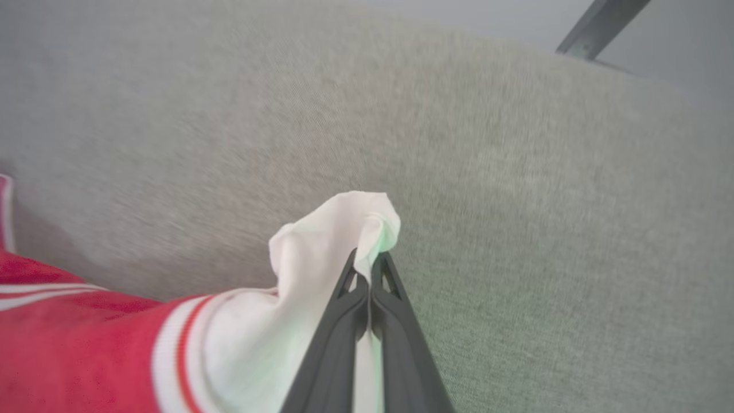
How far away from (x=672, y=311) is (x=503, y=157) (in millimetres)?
120

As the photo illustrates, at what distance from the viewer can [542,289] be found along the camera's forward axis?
0.459ft

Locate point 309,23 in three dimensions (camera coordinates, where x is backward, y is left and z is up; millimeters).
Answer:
(-180, 36, 117)

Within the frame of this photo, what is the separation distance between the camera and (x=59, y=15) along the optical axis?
0.19 meters

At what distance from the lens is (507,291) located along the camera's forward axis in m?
0.14

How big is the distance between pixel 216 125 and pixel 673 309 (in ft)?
0.88

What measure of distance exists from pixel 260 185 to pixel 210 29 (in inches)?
4.55

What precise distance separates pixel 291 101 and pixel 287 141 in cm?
2.6

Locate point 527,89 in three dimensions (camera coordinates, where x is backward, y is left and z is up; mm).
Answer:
(-166, -97, 69)

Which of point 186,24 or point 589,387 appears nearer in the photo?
point 589,387

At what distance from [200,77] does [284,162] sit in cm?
7.9

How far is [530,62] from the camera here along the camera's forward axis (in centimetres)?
17.1

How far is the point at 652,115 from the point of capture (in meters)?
0.16

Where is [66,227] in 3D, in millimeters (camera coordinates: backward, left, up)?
(-150, 167, -12)

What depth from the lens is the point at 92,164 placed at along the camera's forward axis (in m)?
0.16

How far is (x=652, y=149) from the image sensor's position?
15.8cm

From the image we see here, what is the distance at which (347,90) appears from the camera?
0.541 ft

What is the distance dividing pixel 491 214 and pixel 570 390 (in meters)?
0.09

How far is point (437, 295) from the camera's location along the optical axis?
13.9cm
